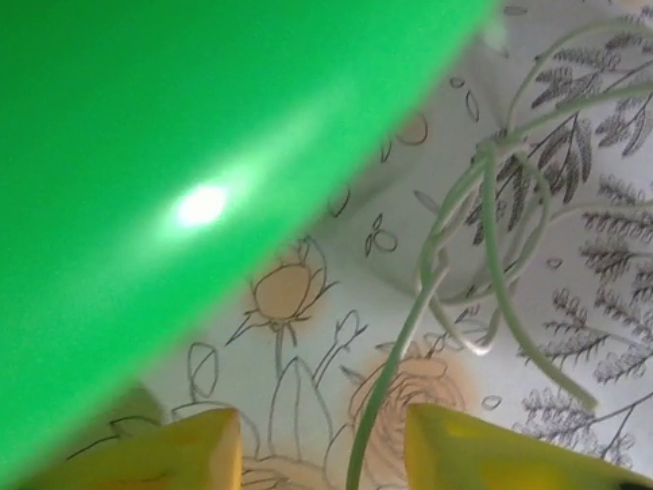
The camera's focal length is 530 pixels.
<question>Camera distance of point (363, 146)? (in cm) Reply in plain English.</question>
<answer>Its depth is about 11.6 cm.</answer>
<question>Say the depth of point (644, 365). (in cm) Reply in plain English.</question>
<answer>Roughly 13.2 cm from the viewpoint.</answer>
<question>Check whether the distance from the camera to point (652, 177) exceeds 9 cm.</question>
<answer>Yep.</answer>
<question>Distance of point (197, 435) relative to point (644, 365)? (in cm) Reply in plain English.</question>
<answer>Close to 11.2 cm.</answer>
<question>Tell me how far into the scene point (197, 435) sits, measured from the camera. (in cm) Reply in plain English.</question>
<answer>8.1 cm.</answer>
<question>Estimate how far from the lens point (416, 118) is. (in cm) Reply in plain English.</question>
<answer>The depth is 12.4 cm.</answer>
